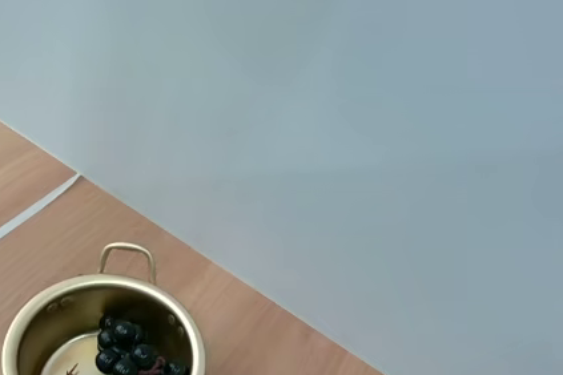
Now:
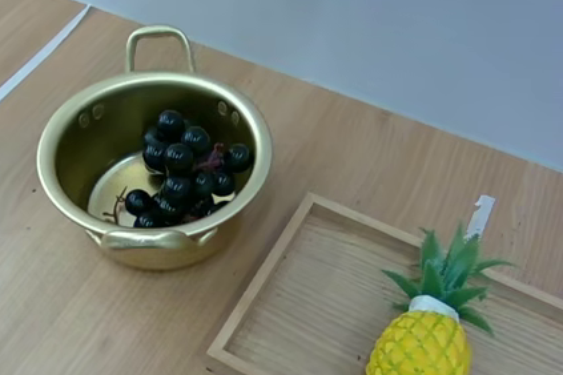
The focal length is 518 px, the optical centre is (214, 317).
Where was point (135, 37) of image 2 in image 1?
[109, 247]
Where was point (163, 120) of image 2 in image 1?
[118, 329]
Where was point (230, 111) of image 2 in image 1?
[177, 325]
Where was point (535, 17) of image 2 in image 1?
[423, 307]
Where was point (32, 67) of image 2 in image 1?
[16, 223]
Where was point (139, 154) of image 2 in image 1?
[94, 334]
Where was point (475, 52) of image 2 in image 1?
[381, 312]
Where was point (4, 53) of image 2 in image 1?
out of view
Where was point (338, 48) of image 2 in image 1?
[278, 273]
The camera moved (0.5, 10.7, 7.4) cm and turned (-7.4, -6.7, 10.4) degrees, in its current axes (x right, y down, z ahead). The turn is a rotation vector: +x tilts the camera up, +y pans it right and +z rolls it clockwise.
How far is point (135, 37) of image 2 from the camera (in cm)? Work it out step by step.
Same point in image 1: (109, 247)
Lens distortion: small
Corrected for the turn = (109, 247) rotated by (7.4, 6.7, -10.4) degrees = (152, 195)
Parallax in y = 195 - 37 = 158 px
Pixels from centre = 195 - 317 = -122 px
Depth = (focal length · move down - pixels from centre · move ahead) / parallax = (518 · 10.7 - (-122) · 7.4) / 158 = (5542.6 - (-902.8)) / 158 = 6445.4 / 158 = 40.8 cm
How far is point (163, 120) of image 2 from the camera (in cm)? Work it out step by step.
Same point in image 1: (118, 329)
Lens distortion: small
Corrected for the turn = (118, 329) rotated by (7.4, 6.7, -10.4) degrees = (177, 274)
Parallax in y = 274 - 120 = 154 px
Pixels from centre = 274 - 317 = -43 px
Depth = (focal length · move down - pixels from centre · move ahead) / parallax = (518 · 10.7 - (-43) · 7.4) / 154 = (5542.6 - (-318.2)) / 154 = 5860.8 / 154 = 38.1 cm
